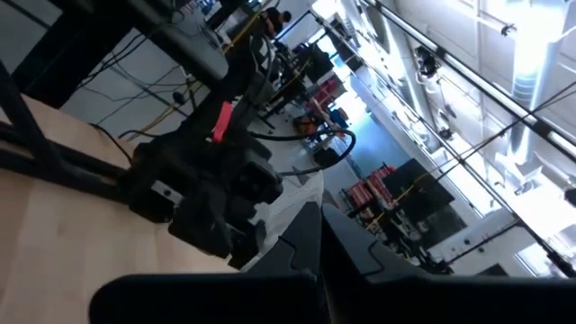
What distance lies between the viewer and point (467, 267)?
401.3 cm

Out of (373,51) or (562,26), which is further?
(373,51)

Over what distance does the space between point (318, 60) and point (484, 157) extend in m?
2.987

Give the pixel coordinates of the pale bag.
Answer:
(288, 202)

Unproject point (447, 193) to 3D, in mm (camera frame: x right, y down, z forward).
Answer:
(1390, 262, 2577)

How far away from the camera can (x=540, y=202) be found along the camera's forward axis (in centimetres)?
379.5

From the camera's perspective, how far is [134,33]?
777 millimetres

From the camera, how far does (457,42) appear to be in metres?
4.022

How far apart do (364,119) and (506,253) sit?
2793 mm

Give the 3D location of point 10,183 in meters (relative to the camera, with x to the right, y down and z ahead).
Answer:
(-0.417, 0.029, 0.433)

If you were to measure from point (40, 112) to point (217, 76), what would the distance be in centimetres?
49.4

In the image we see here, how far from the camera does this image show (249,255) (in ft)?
0.982

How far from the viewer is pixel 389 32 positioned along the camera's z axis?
482.4 centimetres

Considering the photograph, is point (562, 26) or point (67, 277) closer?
point (67, 277)

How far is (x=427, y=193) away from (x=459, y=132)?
2789 mm

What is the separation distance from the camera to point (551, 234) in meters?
3.547

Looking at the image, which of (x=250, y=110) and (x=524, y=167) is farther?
(x=524, y=167)

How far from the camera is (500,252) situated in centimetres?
393.8
